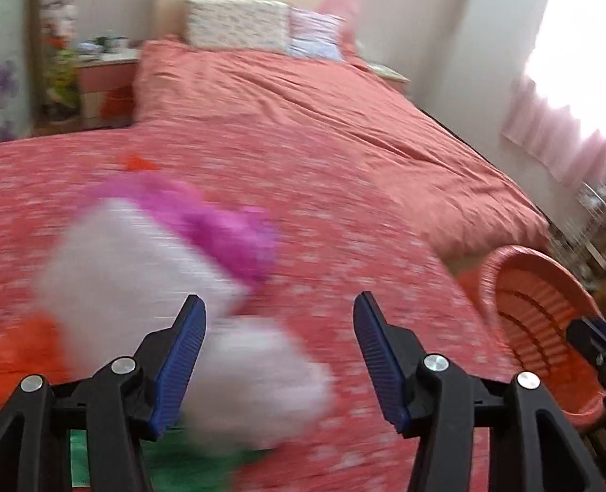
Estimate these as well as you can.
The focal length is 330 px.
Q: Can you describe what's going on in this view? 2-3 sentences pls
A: Two dark grippers with blue pads reach in over a red patterned cloth holding a blurry pile of white, magenta, orange and green crumpled items. A reddish-orange plastic basket sits on the right. Behind it all is a bed with coral bedding and light patterned pillows, with a bright curtained window to the right.
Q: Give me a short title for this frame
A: Grippers over crumpled items in a bedroom
Q: What's the z-distance of point (121, 297) from the camera?
A: 14.5 centimeters
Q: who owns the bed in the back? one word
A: Unknown
